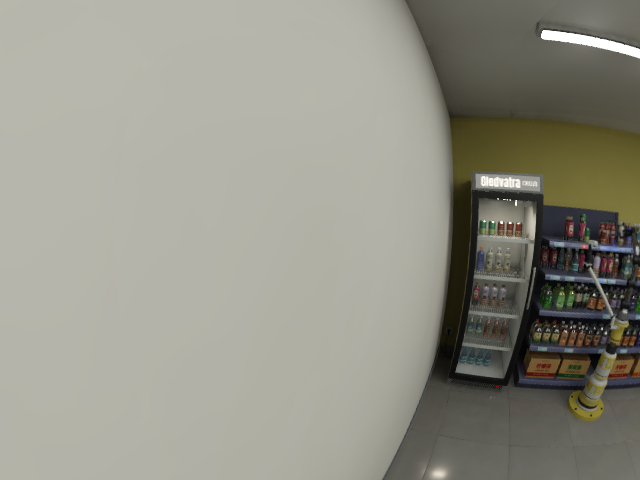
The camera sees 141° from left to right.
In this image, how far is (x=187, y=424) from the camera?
147 mm

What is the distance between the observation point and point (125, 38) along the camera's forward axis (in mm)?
91

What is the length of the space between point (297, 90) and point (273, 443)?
0.391 m

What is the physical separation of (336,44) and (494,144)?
256.6 cm

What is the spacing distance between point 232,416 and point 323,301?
0.553 ft

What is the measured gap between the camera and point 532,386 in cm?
163.8

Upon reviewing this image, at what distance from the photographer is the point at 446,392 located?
1.928 metres

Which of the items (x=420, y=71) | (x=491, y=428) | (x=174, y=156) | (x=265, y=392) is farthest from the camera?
(x=491, y=428)

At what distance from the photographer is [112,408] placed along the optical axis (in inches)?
3.96

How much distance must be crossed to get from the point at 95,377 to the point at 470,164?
283.7 centimetres

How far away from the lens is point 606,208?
1449mm

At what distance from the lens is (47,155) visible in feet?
0.238

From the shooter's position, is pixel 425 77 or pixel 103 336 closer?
pixel 103 336

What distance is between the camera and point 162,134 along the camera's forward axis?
0.428 feet

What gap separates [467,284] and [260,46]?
214.5cm

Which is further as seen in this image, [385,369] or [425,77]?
[425,77]

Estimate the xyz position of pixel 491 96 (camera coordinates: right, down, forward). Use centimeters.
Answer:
(139.6, -116.8, 157.4)

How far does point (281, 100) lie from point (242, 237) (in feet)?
0.435

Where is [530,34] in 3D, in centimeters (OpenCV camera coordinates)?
(106.4, -103.8, 70.4)

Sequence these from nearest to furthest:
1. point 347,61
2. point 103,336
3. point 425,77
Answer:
point 103,336 → point 347,61 → point 425,77

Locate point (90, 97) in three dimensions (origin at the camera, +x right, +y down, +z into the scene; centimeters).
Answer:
(-12.3, -7.7, 8.6)

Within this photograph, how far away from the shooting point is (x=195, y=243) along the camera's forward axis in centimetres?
16.0
